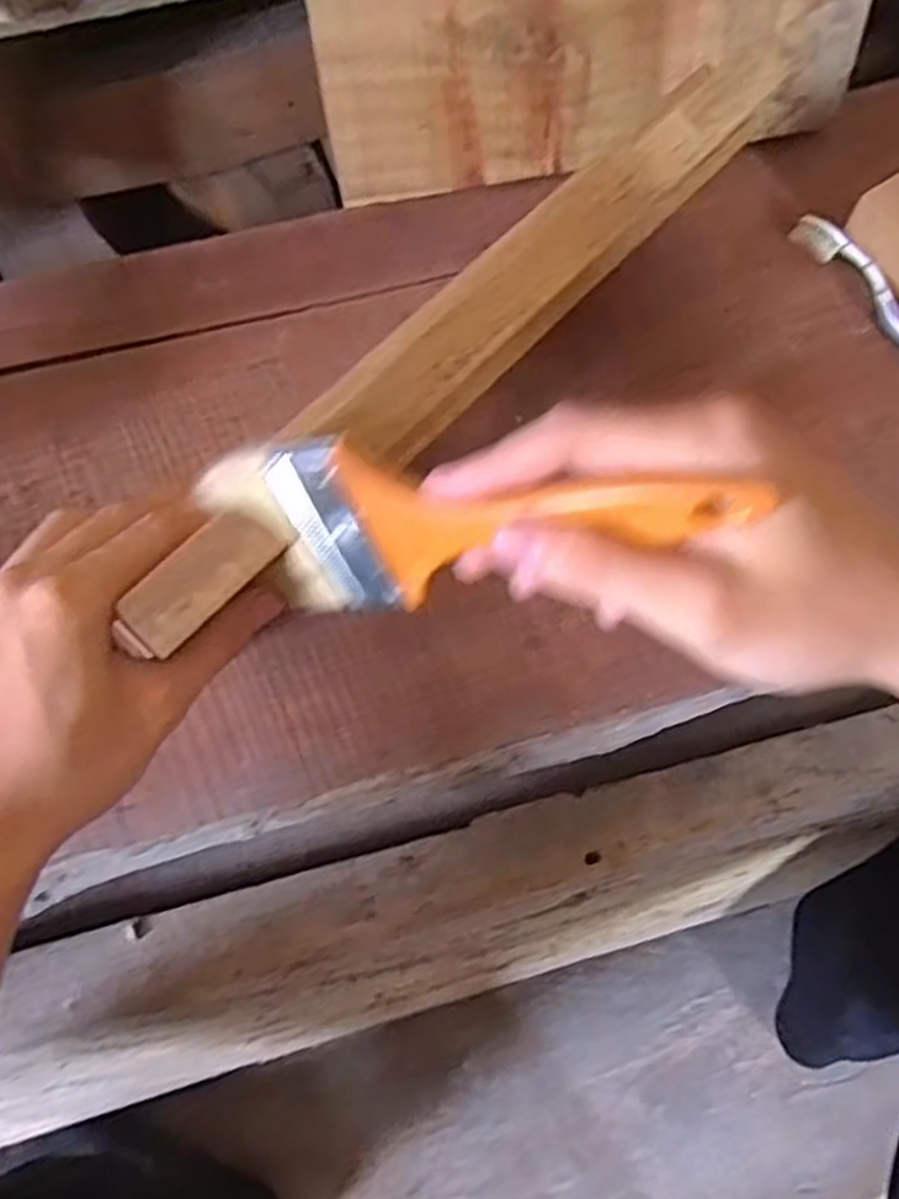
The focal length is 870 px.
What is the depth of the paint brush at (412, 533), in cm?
27.9
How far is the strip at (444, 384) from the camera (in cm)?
34.9
